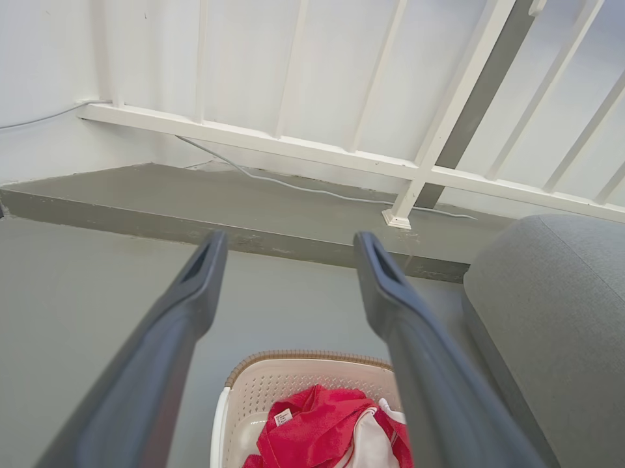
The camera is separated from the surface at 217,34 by 81.8 cm.
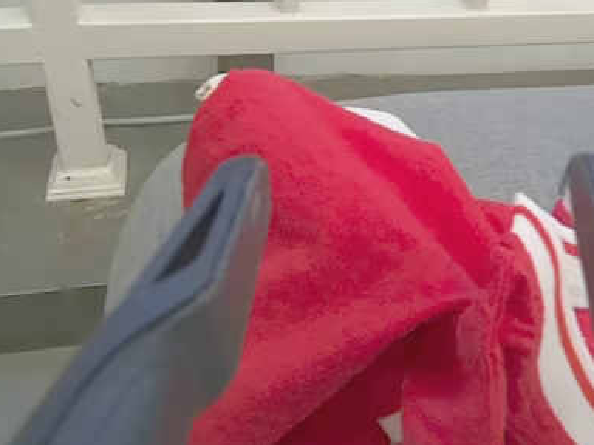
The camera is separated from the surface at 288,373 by 21.7 cm.
